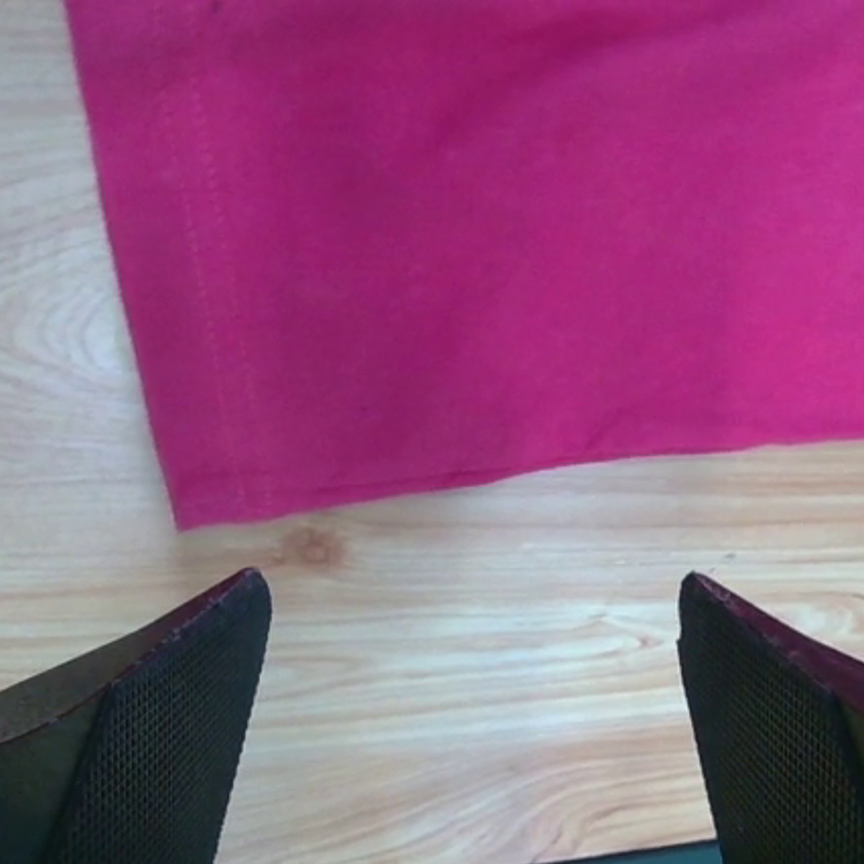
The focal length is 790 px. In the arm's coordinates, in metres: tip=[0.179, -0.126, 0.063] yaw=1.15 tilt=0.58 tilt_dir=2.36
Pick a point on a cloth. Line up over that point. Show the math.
Cloth: at (437, 242)
Where the gripper would land: (422, 505)
Gap right in the picture ≈ 0.003 m
Gap up in the picture ≈ 0.064 m
Picture right, in the arm's axes = (cos(yaw), sin(yaw)) = (cos(1.15), sin(1.15)) = (0.408, 0.913)
Picture up, in the arm's axes = (-sin(yaw), cos(yaw)) = (-0.913, 0.408)
Move = gap right × picture right + gap up × picture up = 0.003 × (0.408, 0.913) + 0.064 × (-0.913, 0.408) = (-0.057, 0.029) m
Target = tip + move = (0.179, -0.126) + (-0.057, 0.029) = (0.122, -0.097) m
Length of the move = √((-0.057)² + 0.029²) = 0.064 m
Lined up already (within 0.02 m)? 0.064 ≥ 0.02, so no
